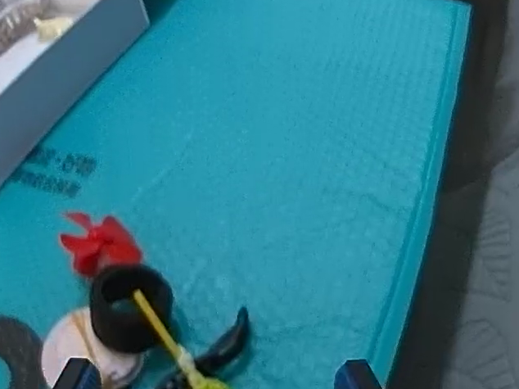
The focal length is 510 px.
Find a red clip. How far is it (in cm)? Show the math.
Pixel: (103, 243)
Opposite edges: (65, 249), (127, 231)
Size in the image = √((127 − 65)² + (249 − 231)²) = 65 px
Physical size ≈ 3.8 cm
Depth = focal length × physical size / size in the image = 510 × 3.8 / 65 = 29.8 cm
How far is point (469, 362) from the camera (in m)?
0.324
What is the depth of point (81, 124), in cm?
37.2
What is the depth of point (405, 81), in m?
0.316
